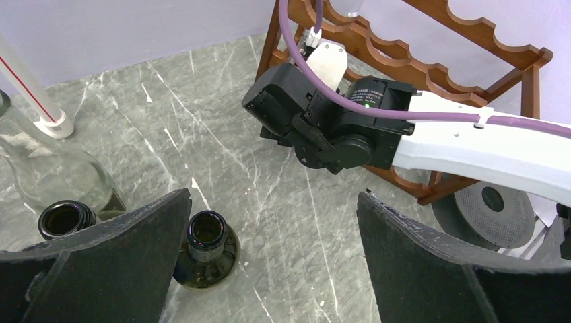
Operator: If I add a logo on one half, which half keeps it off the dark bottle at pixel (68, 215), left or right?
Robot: right
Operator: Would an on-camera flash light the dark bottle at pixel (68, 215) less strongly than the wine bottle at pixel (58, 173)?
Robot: no
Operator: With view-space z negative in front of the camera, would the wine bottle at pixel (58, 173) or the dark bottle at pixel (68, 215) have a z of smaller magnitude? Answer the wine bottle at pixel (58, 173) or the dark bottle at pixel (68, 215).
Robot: the dark bottle
